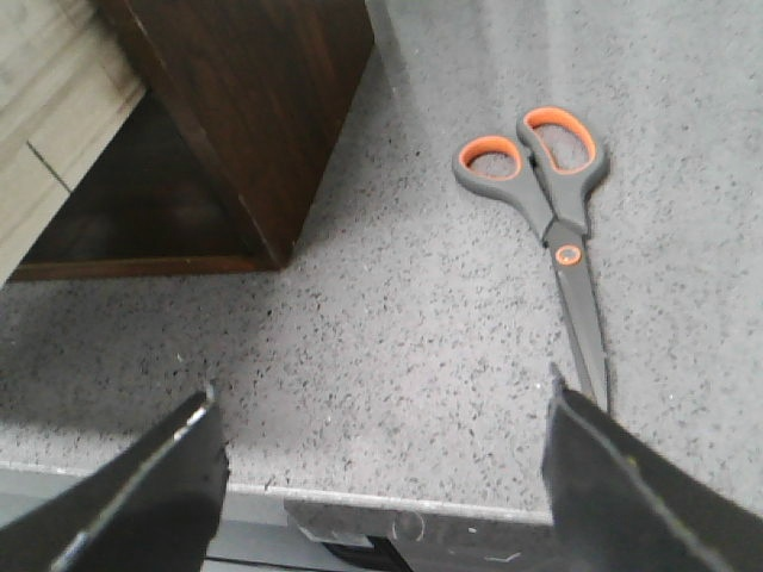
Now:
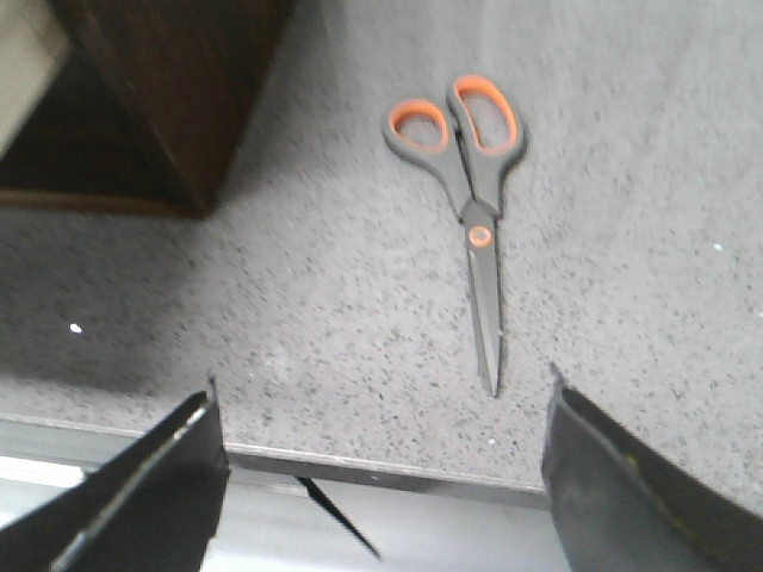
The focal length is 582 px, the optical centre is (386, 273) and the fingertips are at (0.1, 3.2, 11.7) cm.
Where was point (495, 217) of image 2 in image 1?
[584, 236]
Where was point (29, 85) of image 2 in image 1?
[104, 124]
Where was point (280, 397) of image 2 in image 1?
[360, 439]
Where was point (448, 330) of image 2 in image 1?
[543, 357]
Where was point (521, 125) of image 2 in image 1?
[601, 146]
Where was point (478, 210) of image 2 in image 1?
[563, 229]
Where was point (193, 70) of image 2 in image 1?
[265, 127]
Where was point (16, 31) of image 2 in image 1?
[91, 74]
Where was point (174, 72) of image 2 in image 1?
[246, 126]
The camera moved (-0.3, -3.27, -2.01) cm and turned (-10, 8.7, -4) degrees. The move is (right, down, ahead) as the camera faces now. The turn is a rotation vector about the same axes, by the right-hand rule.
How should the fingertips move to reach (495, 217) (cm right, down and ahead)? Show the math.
Match in image 1: (584, 236)
Lens distortion: small
Without the rotation = (584, 236) rotated by (10, -8.7, 4) degrees = (499, 146)
Parallax in y = 146 - 217 = -71 px
Pixels from centre = 146 - 273 = -127 px
Depth = (focal length · move down - pixels from centre · move ahead) / parallax = (582 · (-3.27) - (-127) · (-2.01)) / (-71) = (-1903.14 - 255.27) / (-71) = -2158.41 / (-71) = 30.4 cm
Right of the camera = (x - centre x) · depth / focal length = (495 - 386) · 30.4 / 582 = 5.7 cm
Down from the camera = (y - centre y) · depth / focal length = (217 - 273) · 30.4 / 582 = -2.9 cm
Offset = (right, down, depth) - fingertips = (5.7, -2.9, 30.4) - (0.1, 3.2, 11.7) = (5.6, -6.1, 18.7) cm
Would the fingertips close on that exact spot? no
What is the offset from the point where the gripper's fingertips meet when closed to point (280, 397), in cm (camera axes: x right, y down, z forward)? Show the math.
Match in image 1: (360, 439)
Lens distortion: small
Without the rotation = (360, 439) rotated by (10, -8.7, 4) degrees = (264, 330)
Parallax in y = 330 - 397 = -67 px
Pixels from centre = 330 - 273 = 57 px
Depth = (focal length · move down - pixels from centre · move ahead) / parallax = (582 · (-3.27) - 57 · (-2.01)) / (-67) = (-1903.14 - (-114.57)) / (-67) = -1788.57 / (-67) = 26.7 cm
Right of the camera = (x - centre x) · depth / focal length = (280 - 386) · 26.7 / 582 = -4.9 cm
Down from the camera = (y - centre y) · depth / focal length = (397 - 273) · 26.7 / 582 = 5.7 cm
Offset = (right, down, depth) - fingertips = (-4.9, 5.7, 26.7) - (0.1, 3.2, 11.7) = (-5.0, 2.5, 15.0) cm
Would the fingertips close on that exact spot? no
